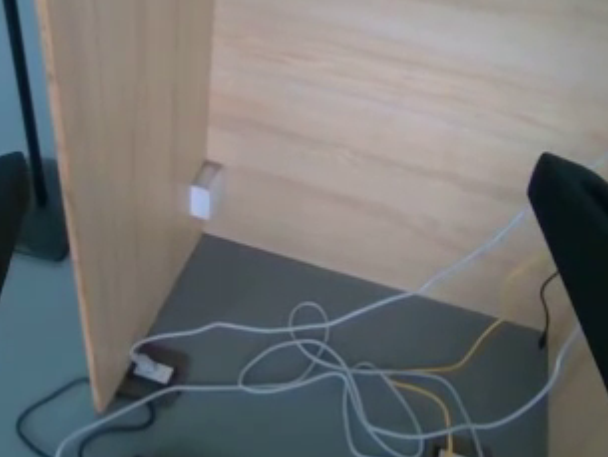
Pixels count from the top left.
- Give me the range from the camera to pixel 591,148.
[a] 1.1 m [b] 2.1 m
- a
- Give me the range from the camera to pixel 335,138.
[a] 3.5 m [b] 1.2 m [c] 2.0 m [d] 0.7 m
- b
- Give me the range from the camera to pixel 319,430.
[a] 0.3 m [b] 1.2 m [c] 0.6 m [d] 0.1 m
- b
- Give me the range from the camera to pixel 188,216.
[a] 1.3 m [b] 3.5 m [c] 0.8 m [d] 2.1 m
- a
- Give me the range from the camera to pixel 391,256.
[a] 0.3 m [b] 0.6 m [c] 0.1 m [d] 1.4 m
- d
- Give me the range from the camera to pixel 399,260.
[a] 2.9 m [b] 1.4 m
- b
